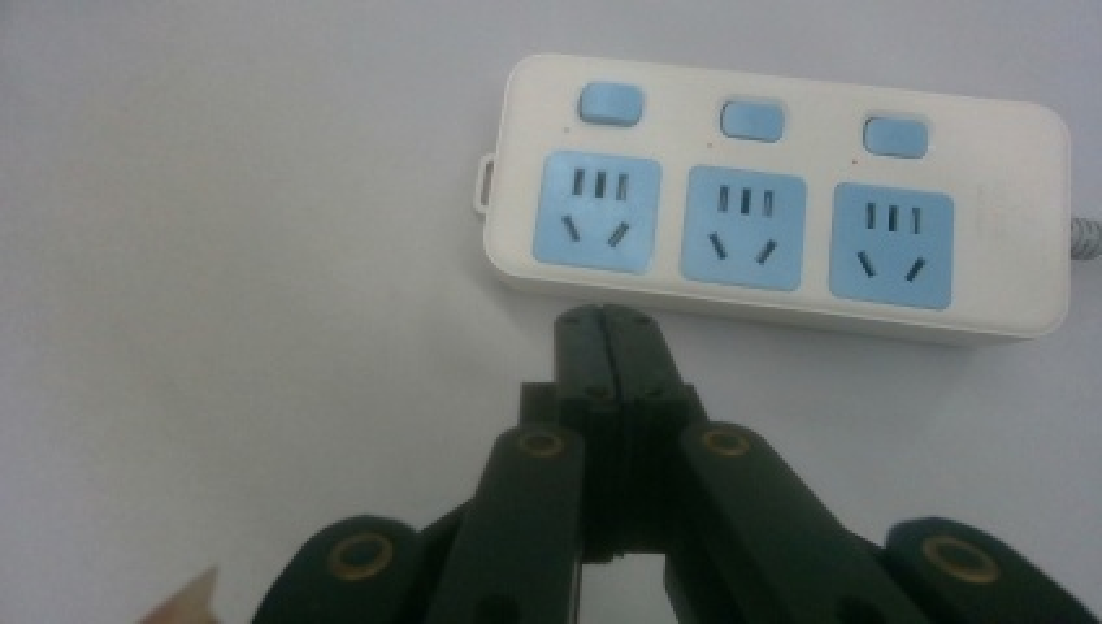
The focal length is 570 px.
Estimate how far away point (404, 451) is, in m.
0.185
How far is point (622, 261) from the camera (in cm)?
16.2
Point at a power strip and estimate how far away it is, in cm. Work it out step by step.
Position in the image: (762, 198)
Opposite edges: (764, 318), (789, 80)
Span in the image = √((789 − 764)² + (318 − 80)²) = 239 px
Actual span ≈ 7.2 cm
Depth = focal length × actual span ÷ span in the image = 570 × 7.2 ÷ 239 = 17.2 cm
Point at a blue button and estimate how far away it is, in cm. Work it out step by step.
Position in the image: (609, 107)
Opposite edges: (580, 105), (640, 105)
Span in the image = 640 − 580 = 60 px
Actual span ≈ 1.8 cm
Depth = focal length × actual span ÷ span in the image = 570 × 1.8 ÷ 60 = 17.1 cm
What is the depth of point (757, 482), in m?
0.065
